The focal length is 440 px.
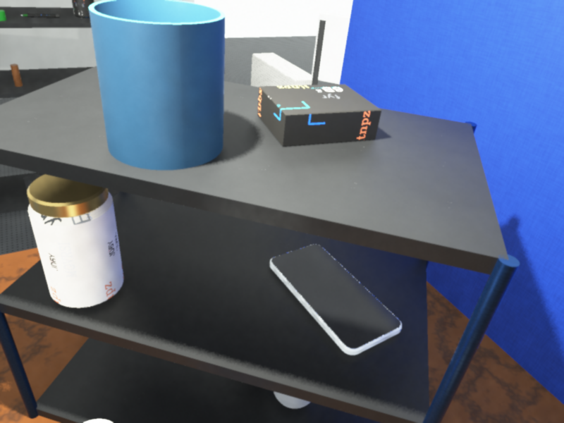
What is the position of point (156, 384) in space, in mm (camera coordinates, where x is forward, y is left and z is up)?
(572, 162, -223)

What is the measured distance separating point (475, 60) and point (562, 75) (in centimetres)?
12.9

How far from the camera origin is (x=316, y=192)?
12.42 inches

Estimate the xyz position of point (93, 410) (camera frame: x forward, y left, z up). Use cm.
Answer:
(53.5, 22.8, -24.1)

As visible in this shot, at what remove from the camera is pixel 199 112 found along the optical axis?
31.2 cm

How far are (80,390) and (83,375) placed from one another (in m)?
0.02

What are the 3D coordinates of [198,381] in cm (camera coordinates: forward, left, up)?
(58.1, 11.0, -22.3)

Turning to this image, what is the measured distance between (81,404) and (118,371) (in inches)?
2.25

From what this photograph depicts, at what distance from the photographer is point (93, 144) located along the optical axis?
347mm

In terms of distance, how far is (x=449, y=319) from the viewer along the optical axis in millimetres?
735

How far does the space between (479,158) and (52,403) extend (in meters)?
0.55

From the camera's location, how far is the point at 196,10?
33.9cm

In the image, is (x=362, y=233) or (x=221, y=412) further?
(x=221, y=412)

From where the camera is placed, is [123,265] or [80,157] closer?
[80,157]

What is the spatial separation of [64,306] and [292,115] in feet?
0.96

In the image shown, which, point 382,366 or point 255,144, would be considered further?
point 382,366

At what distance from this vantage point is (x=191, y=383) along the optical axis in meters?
0.58

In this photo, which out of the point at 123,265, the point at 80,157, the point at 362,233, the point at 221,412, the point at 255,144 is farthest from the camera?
the point at 221,412

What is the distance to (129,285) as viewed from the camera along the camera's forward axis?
1.538ft

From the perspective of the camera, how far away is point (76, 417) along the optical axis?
526mm

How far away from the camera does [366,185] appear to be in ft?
1.09

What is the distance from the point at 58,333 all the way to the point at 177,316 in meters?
0.31

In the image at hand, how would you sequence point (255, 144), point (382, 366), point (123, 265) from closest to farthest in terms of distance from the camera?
point (255, 144), point (382, 366), point (123, 265)
